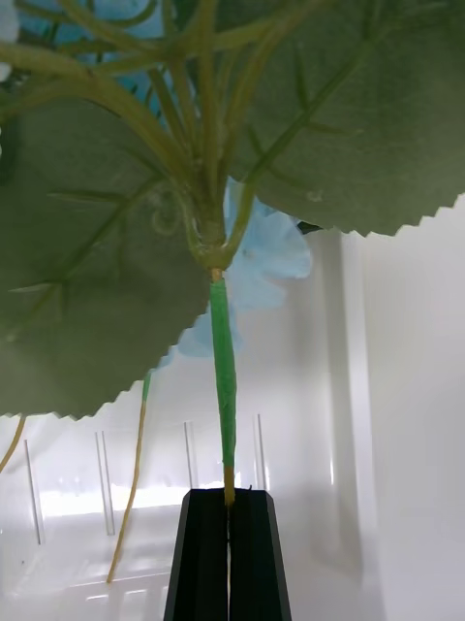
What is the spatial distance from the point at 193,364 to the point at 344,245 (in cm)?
12.6

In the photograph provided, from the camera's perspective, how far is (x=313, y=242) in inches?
10.41

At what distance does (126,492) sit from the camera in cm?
26.3

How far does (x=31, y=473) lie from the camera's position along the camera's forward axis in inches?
10.06

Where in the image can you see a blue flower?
(263, 253)

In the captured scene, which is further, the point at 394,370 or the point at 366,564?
the point at 394,370

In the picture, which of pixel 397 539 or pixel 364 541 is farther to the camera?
pixel 397 539

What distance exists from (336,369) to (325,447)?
0.060 meters

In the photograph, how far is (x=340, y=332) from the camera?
25.1 cm

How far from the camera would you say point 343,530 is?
0.874ft

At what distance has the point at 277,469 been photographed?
271 millimetres

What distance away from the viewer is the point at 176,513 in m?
0.266

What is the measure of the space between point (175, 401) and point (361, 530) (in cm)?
14.8

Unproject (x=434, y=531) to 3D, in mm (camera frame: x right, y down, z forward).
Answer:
(158, 171, 292)

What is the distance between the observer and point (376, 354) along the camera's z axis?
0.281m

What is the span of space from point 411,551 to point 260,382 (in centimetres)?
18.3

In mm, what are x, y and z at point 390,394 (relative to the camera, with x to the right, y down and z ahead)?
(120, 63, 283)
